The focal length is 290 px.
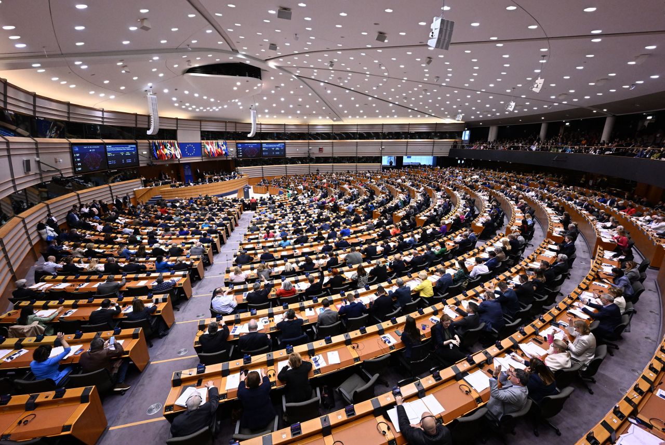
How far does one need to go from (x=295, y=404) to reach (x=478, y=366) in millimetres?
3101

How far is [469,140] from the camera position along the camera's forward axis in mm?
41812

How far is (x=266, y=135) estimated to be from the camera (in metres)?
39.6

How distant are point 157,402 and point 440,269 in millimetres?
7243

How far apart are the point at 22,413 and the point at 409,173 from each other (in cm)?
3661

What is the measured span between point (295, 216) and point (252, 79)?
9390mm

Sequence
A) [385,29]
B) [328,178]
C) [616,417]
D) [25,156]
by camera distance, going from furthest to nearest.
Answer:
[328,178] > [25,156] > [385,29] > [616,417]

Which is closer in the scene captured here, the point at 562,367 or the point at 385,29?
the point at 562,367

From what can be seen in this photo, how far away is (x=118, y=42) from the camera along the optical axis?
424 inches

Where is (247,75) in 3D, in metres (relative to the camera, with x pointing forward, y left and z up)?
(18.08, 5.34, 9.26)

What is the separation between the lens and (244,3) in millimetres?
8820

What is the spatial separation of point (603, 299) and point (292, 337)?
6.61m

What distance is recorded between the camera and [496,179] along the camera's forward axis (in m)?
26.8

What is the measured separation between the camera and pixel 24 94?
44.4ft

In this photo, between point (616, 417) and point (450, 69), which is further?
point (450, 69)

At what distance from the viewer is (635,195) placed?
66.8 ft

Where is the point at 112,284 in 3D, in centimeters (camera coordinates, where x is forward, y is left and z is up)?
(828, 632, -177)

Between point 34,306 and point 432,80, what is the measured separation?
19.1m

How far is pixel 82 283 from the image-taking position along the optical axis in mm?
8977

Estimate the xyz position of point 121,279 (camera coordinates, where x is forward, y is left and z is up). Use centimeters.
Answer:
(901, 662, -178)

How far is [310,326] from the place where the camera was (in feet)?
21.6

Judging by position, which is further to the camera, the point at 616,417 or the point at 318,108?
the point at 318,108

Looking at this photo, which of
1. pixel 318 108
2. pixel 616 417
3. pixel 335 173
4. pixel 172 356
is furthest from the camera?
pixel 335 173
